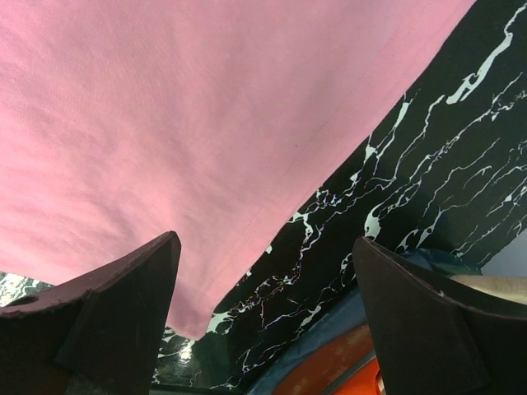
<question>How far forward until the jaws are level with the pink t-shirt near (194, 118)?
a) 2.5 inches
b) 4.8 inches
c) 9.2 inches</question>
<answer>a</answer>
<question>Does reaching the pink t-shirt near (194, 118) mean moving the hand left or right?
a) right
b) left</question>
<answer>b</answer>
